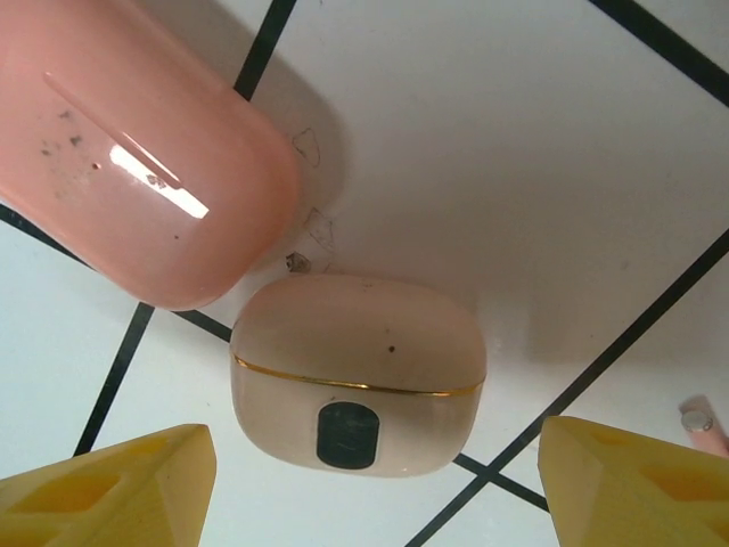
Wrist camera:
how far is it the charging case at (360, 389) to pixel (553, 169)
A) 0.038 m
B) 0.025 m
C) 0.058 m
C)
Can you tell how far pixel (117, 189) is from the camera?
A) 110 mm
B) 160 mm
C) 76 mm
C)
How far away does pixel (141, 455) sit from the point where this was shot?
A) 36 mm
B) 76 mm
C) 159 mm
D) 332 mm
B)
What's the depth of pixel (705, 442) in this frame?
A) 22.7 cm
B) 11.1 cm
B)
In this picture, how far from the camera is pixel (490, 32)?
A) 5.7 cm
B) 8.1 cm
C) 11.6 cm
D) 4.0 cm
B)
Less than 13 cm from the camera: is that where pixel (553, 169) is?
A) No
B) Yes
B)
